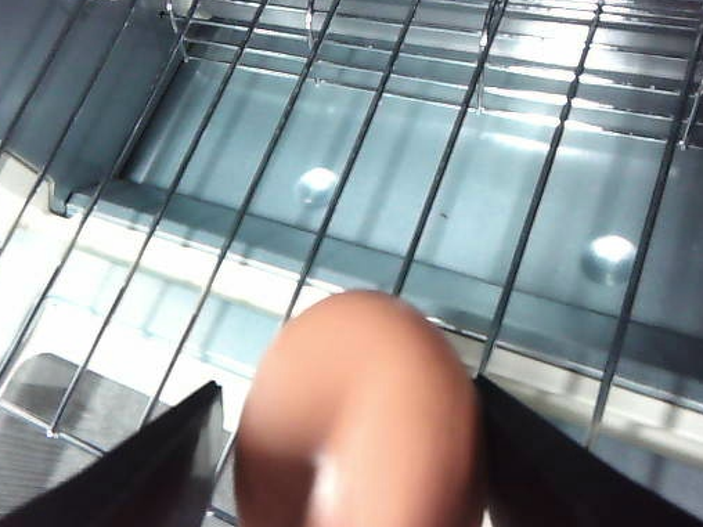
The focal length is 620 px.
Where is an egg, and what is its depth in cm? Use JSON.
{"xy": [359, 484], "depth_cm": 9.6}
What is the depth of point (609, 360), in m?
0.13
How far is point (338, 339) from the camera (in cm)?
11.3
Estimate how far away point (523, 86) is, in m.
0.21
